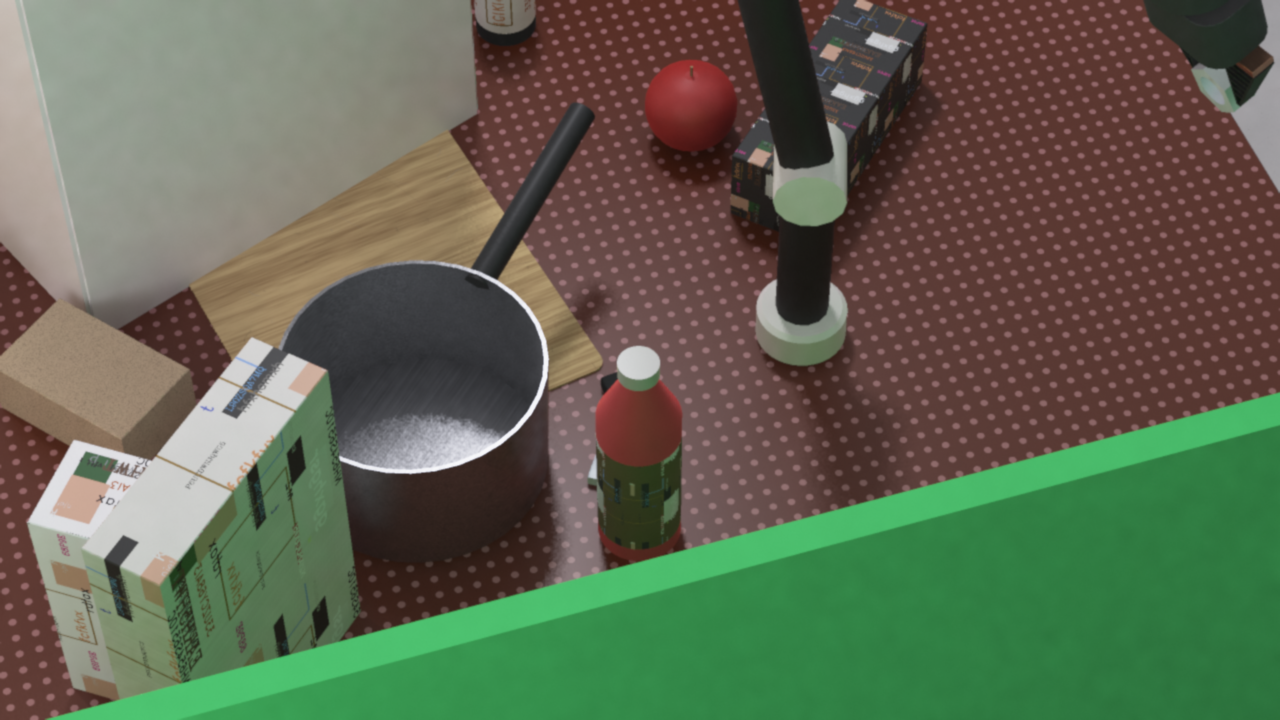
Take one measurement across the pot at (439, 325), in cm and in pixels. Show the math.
True size ≈ 18.3 cm
Edge pixels: (303, 307), (545, 340)
Apparent size = √((545 - 303)² + (340 - 307)²) = 244 px
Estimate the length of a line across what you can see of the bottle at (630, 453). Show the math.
True size ≈ 6.1 cm
Edge pixels: (596, 453), (681, 453)
Apparent size = 681 - 596 = 85 px
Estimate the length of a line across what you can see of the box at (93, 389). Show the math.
True size ≈ 9.4 cm
Edge pixels: (64, 442), (124, 334)
Apparent size = √((124 - 64)² + (442 - 334)²) = 124 px
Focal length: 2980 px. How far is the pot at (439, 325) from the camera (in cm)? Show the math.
Depth = focal length × true size / apparent size = 2980 × 18.3 / 244 = 223.5 cm
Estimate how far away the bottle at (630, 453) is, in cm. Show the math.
Depth = focal length × true size / apparent size = 2980 × 6.1 / 85 = 213.9 cm
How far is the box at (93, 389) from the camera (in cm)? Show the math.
Depth = focal length × true size / apparent size = 2980 × 9.4 / 124 = 225.9 cm
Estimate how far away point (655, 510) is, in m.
2.165
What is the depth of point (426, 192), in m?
2.440
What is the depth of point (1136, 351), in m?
2.336
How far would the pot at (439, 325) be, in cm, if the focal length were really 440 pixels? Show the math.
Depth = focal length × true size / apparent size = 440 × 18.3 / 244 = 33.0 cm
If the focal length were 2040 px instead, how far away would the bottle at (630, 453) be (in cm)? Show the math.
Depth = focal length × true size / apparent size = 2040 × 6.1 / 85 = 146.4 cm
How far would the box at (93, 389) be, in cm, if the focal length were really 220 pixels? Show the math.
Depth = focal length × true size / apparent size = 220 × 9.4 / 124 = 16.7 cm
